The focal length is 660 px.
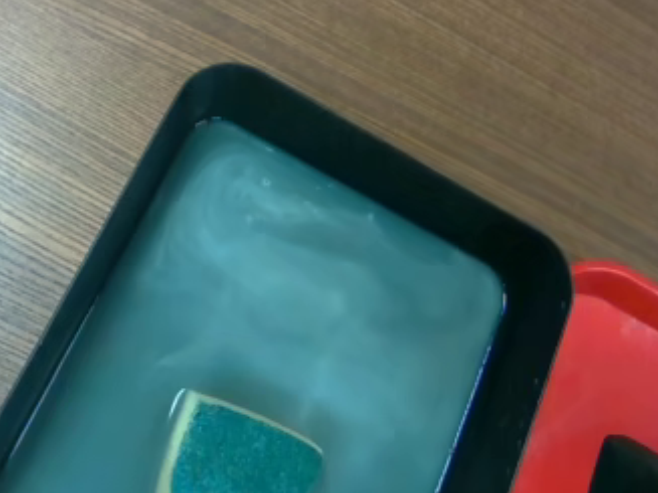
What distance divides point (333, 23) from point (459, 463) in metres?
0.218

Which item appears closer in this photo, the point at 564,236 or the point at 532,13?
the point at 564,236

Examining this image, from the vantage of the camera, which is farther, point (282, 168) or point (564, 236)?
point (564, 236)

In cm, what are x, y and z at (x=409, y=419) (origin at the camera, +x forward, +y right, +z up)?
(29.6, 3.5, -7.7)

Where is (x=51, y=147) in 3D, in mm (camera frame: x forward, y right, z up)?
(271, -120, 42)

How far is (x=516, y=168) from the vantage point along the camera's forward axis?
347mm

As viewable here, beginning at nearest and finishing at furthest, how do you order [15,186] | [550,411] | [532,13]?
[15,186] < [550,411] < [532,13]

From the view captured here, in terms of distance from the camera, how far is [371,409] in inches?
11.45

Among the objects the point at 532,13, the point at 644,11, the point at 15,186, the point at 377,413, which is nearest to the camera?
the point at 15,186

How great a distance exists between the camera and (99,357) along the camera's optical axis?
257mm

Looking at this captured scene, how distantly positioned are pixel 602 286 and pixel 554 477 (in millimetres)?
94

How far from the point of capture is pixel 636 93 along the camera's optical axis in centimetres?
38.4

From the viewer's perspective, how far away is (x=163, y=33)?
0.299 metres

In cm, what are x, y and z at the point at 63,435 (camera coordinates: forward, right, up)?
(24.7, -10.4, -7.4)

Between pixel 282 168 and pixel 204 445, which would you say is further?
pixel 282 168

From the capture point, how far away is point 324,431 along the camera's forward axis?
0.926ft

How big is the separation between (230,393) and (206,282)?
0.048 metres

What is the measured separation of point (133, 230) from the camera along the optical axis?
271 mm

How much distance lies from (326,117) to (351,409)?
12.6 cm

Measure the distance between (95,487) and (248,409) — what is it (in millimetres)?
68

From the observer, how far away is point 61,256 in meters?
0.263

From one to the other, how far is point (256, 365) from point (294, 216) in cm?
6.9

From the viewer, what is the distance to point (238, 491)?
23.9 cm
